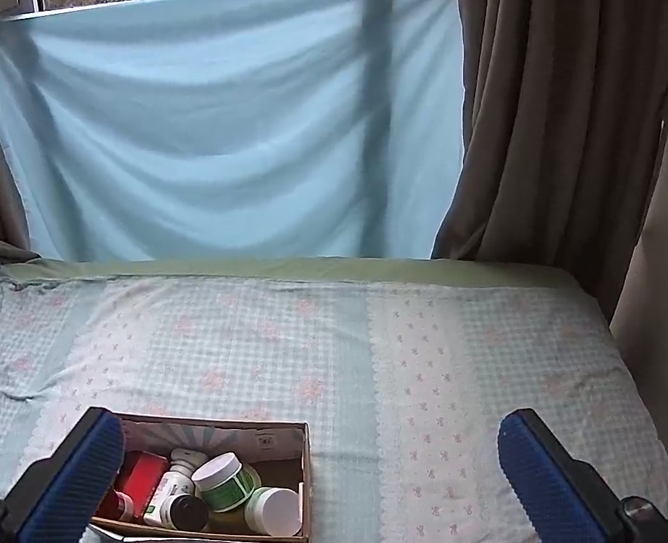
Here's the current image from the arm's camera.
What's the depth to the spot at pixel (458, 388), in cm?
71.1 cm

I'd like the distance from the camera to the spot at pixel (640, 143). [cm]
74.9 cm

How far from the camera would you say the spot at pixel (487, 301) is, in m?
0.868 m

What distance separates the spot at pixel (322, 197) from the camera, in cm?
114.7 cm

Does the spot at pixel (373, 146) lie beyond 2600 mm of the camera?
No

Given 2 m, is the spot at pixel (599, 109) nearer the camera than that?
Yes

